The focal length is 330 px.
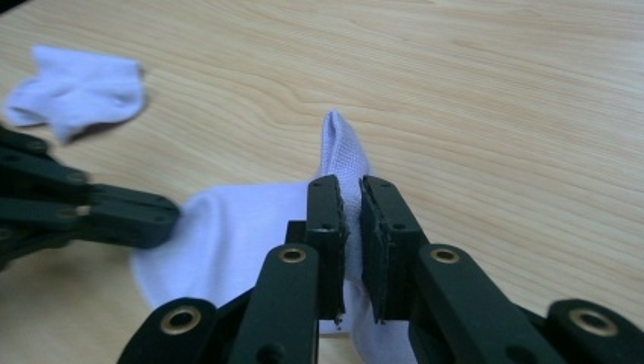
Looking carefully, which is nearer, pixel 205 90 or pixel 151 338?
pixel 151 338

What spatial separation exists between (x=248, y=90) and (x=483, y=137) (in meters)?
0.166

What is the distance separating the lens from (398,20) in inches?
11.00

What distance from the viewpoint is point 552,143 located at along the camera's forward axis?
0.181m

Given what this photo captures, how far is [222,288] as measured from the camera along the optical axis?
15.2 centimetres

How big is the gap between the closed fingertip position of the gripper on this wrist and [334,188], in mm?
20

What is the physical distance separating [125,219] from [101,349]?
0.194 ft

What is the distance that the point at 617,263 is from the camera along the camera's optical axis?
5.48 inches

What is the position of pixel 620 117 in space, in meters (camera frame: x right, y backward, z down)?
(0.169, -0.185, -0.036)

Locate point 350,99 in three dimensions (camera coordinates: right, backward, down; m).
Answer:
(0.020, -0.226, -0.056)

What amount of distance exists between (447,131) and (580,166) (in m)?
0.069

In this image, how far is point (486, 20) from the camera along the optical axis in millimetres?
262

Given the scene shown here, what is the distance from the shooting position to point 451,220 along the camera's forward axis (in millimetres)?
162

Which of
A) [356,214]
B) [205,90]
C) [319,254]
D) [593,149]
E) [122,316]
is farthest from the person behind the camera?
[205,90]

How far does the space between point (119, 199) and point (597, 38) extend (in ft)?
1.045

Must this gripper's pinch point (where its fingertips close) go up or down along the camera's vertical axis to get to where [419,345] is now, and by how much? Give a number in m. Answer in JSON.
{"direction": "down", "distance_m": 0.027}

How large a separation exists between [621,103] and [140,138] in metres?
0.306

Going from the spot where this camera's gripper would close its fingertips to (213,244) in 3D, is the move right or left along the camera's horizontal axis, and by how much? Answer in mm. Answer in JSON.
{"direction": "left", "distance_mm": 63}

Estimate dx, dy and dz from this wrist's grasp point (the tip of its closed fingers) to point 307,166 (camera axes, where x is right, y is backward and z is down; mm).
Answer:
(-17, -83, -16)

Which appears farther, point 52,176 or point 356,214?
point 52,176

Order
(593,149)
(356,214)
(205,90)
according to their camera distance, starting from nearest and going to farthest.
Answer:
(356,214) → (593,149) → (205,90)

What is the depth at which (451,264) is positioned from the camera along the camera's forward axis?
0.214ft

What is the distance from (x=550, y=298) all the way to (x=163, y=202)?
7.23 inches

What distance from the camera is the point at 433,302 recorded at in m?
0.060

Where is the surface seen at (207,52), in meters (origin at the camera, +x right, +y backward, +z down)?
(-0.101, -0.290, -0.114)

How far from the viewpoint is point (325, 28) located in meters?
0.288

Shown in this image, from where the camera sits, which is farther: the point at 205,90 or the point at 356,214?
the point at 205,90
